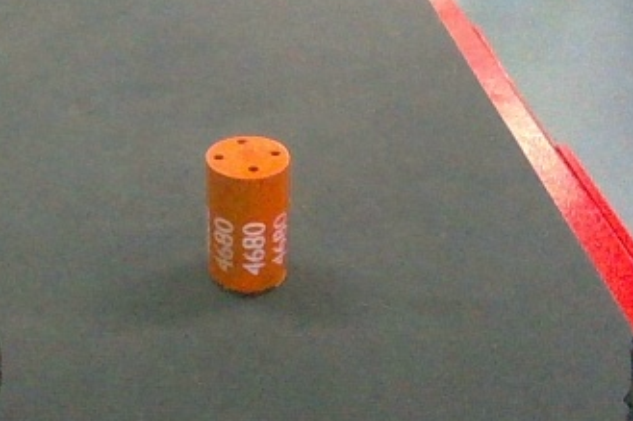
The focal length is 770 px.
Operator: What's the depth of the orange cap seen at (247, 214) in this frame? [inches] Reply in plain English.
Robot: 16.0in or so.
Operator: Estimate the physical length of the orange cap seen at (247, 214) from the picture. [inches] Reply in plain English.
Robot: 3.5in end to end.
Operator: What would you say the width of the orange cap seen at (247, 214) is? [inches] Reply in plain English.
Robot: Just about 1.7in.
